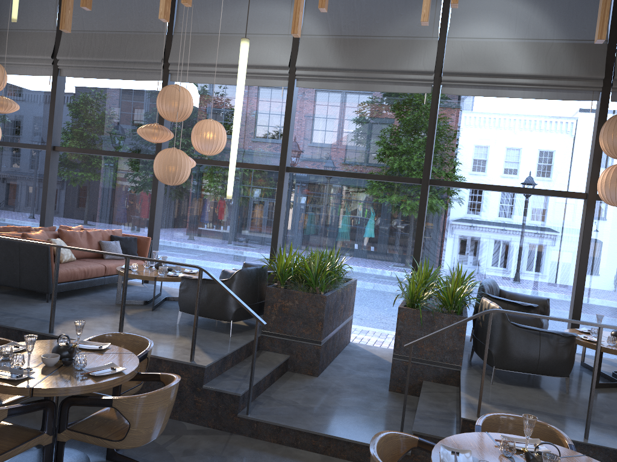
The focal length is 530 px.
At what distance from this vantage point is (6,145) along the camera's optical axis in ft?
30.2

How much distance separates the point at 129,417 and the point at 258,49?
236 inches

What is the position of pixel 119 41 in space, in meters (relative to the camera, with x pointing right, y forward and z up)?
(-3.03, 8.54, 3.04)

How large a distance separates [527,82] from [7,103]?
7.31 meters

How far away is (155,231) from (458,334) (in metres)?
5.09

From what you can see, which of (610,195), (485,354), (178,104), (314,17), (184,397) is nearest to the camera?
(485,354)

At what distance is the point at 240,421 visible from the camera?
15.0 ft

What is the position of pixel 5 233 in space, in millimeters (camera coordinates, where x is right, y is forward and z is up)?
(-3834, 6753, -34)

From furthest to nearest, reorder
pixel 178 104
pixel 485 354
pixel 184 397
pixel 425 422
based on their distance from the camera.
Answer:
pixel 178 104 > pixel 184 397 > pixel 425 422 > pixel 485 354

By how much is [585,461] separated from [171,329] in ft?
13.4

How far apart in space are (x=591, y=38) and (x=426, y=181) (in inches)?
106

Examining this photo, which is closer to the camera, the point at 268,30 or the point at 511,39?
the point at 511,39

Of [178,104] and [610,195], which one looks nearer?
[610,195]

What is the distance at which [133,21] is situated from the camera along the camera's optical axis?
848 cm

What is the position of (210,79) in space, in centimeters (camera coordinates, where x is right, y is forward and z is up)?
(-149, 815, 232)

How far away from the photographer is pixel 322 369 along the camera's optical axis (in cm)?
599

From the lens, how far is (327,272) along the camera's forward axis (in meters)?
5.94

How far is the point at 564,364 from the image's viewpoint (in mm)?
4924

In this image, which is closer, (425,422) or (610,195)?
(425,422)

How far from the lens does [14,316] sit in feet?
18.4

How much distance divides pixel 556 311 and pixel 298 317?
38.7ft

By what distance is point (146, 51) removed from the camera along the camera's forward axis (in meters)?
8.38

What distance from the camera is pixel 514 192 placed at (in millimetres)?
7016
